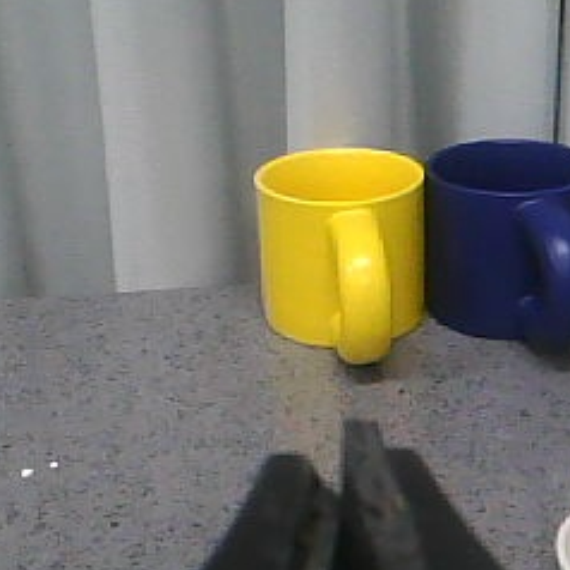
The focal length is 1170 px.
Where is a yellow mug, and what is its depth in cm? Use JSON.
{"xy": [341, 209], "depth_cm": 56.9}
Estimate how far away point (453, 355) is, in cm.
58.8
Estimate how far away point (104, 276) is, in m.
0.697
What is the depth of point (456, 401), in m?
0.549
